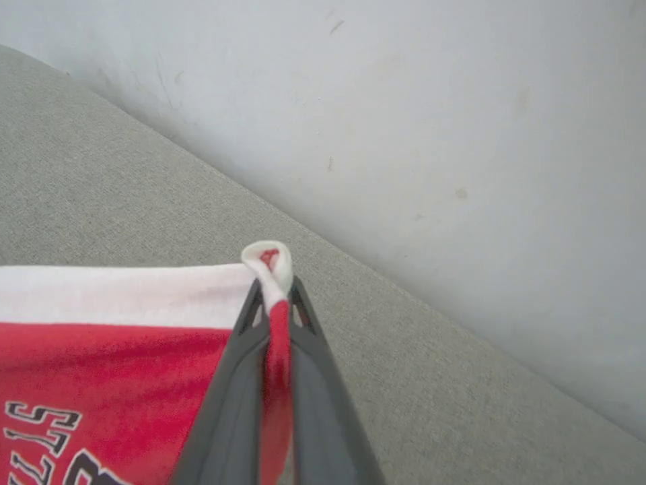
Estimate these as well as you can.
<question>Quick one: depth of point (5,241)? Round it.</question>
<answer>8 in</answer>
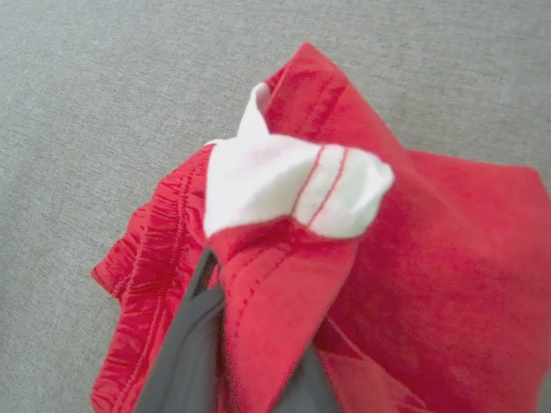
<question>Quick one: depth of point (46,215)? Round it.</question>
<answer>9 in</answer>
